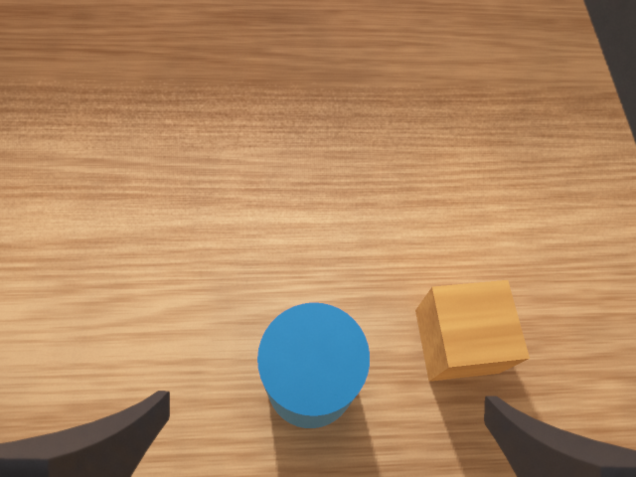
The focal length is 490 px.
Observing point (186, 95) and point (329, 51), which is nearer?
point (186, 95)

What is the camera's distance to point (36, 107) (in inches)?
12.13

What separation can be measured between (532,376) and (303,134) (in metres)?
0.188

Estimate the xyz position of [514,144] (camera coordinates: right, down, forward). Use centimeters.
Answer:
(12.4, -6.0, 30.9)

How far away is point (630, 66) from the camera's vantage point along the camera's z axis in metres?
1.222

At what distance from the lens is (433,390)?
24.4 centimetres

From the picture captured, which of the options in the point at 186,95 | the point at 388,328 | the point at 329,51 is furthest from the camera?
the point at 329,51

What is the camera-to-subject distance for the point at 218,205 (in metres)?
0.284

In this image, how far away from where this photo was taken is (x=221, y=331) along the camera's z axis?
0.253m

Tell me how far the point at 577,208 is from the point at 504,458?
0.152m

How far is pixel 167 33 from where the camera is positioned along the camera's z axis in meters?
0.338

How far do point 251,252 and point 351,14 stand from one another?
196mm

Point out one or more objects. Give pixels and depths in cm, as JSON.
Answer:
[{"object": "cylinder", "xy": [313, 364], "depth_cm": 18.9}, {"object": "cube", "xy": [470, 330], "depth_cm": 21.9}]

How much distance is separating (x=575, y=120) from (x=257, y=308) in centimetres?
23.9

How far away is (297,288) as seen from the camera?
0.264 m

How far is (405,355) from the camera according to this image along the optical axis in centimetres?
25.0

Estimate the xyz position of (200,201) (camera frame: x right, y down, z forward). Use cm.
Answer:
(-6.7, -2.1, 28.4)
